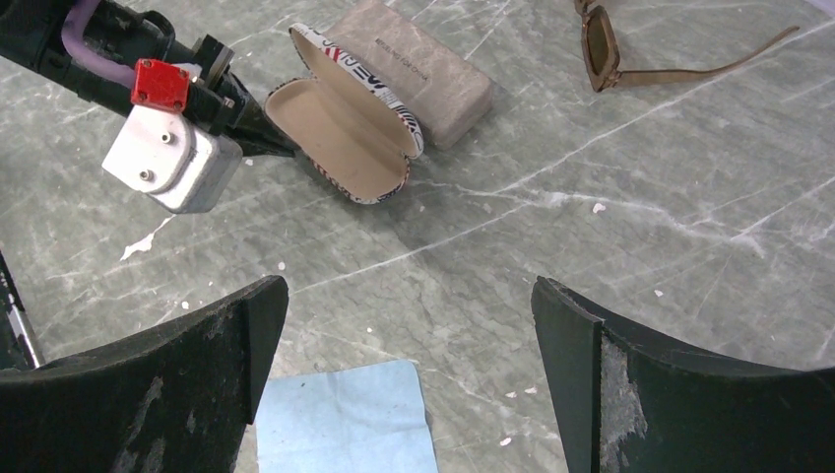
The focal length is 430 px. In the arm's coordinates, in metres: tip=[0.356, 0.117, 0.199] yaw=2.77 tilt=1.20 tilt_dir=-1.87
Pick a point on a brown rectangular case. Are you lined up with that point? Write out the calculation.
Brown rectangular case: at (439, 84)
Going straight down, the gripper lands at: (462, 337)
Error right in the image ≈ -0.011 m
Error up in the image ≈ 0.202 m
Image right, in the arm's axes = (cos(yaw), sin(yaw)) = (cos(2.77), sin(2.77)) = (-0.932, 0.363)
Image up, in the arm's axes = (-sin(yaw), cos(yaw)) = (-0.363, -0.932)
Move = error right × image right + error up × image up = -0.011 × (-0.932, 0.363) + 0.202 × (-0.363, -0.932) = (-0.063, -0.192) m
Goal = tip + move = (0.356, 0.117) + (-0.063, -0.192) = (0.293, -0.075) m
Length of the move = √((-0.063)² + (-0.192)²) = 0.202 m
Lined up (within 0.02 m)? 0.202 ≥ 0.02, so no
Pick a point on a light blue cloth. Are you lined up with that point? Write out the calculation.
Light blue cloth: at (340, 421)
Going straight down, the gripper lands at: (462, 337)
Error right in the image ≈ -0.095 m
Error up in the image ≈ -0.062 m
Image right, in the arm's axes = (cos(yaw), sin(yaw)) = (cos(2.77), sin(2.77)) = (-0.932, 0.363)
Image up, in the arm's axes = (-sin(yaw), cos(yaw)) = (-0.363, -0.932)
Move = error right × image right + error up × image up = -0.095 × (-0.932, 0.363) + (-0.062) × (-0.363, -0.932) = (0.111, 0.023) m
Goal = tip + move = (0.356, 0.117) + (0.111, 0.023) = (0.467, 0.140) m
Length of the move = √(0.111² + 0.023²) = 0.113 m
Lined up (within 0.02 m)? 0.113 ≥ 0.02, so no
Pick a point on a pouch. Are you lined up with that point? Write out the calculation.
Pouch: at (338, 110)
Going straight down, the gripper lands at: (462, 337)
Error right in the image ≈ -0.106 m
Error up in the image ≈ 0.198 m
Image right, in the arm's axes = (cos(yaw), sin(yaw)) = (cos(2.77), sin(2.77)) = (-0.932, 0.363)
Image up, in the arm's axes = (-sin(yaw), cos(yaw)) = (-0.363, -0.932)
Move = error right × image right + error up × image up = -0.106 × (-0.932, 0.363) + 0.198 × (-0.363, -0.932) = (0.027, -0.223) m
Goal = tip + move = (0.356, 0.117) + (0.027, -0.223) = (0.383, -0.106) m
Length of the move = √(0.027² + (-0.223)²) = 0.225 m
Lined up (within 0.02 m)? 0.225 ≥ 0.02, so no
